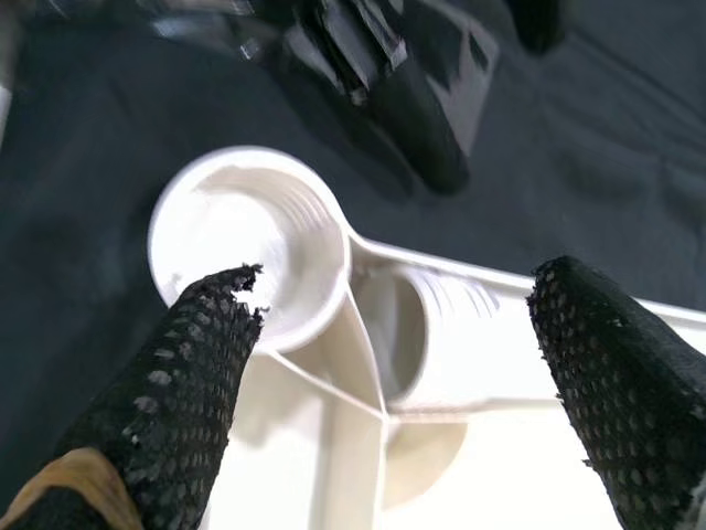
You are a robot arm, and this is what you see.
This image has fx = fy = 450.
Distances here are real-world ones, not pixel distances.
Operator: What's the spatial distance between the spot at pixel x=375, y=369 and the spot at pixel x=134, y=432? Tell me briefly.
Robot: Close to 93 mm.
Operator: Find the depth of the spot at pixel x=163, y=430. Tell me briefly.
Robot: 61 mm.
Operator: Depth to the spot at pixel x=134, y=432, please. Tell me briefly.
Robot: About 56 mm.
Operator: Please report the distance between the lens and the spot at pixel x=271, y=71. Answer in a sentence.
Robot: That's 157 mm.
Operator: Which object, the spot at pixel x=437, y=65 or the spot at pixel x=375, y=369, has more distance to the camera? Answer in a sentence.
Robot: The spot at pixel x=437, y=65 lies farther out.
